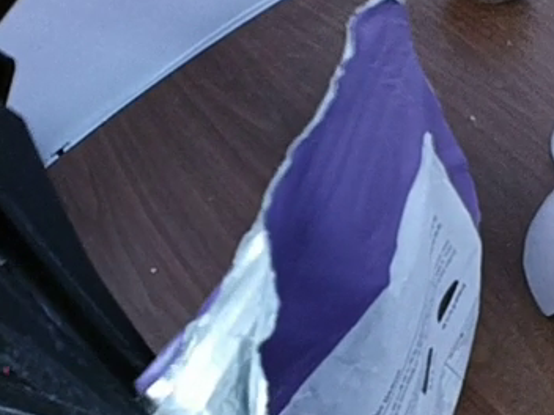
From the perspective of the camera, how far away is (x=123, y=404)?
3.96 inches

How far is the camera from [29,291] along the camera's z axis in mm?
98

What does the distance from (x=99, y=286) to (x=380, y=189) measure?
7.8cm

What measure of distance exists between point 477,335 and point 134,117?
1.335 ft

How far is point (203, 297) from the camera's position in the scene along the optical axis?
0.436 meters

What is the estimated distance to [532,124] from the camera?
1.453 feet

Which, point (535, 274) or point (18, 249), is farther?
point (535, 274)

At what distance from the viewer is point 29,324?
0.091 metres

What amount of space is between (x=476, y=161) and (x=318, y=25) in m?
0.237

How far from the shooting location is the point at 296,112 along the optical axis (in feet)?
1.670

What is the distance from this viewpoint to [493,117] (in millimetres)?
456

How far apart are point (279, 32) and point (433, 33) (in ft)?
0.548

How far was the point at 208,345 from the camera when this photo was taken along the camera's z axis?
10.0cm

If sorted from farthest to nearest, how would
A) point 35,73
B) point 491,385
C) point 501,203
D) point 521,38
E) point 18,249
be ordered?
point 35,73
point 521,38
point 501,203
point 491,385
point 18,249

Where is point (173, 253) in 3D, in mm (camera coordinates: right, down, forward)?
(-91, 40, 465)

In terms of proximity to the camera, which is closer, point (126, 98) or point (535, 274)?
point (535, 274)

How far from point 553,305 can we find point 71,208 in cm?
45.2

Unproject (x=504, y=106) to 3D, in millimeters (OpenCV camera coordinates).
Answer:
(209, -97, 459)

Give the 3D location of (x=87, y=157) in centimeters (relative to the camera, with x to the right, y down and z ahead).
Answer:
(-20.4, -5.6, 55.2)

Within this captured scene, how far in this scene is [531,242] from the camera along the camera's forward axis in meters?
0.378

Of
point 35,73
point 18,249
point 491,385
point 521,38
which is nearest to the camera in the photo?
point 18,249

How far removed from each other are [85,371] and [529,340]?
1.143ft

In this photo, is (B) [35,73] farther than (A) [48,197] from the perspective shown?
Yes
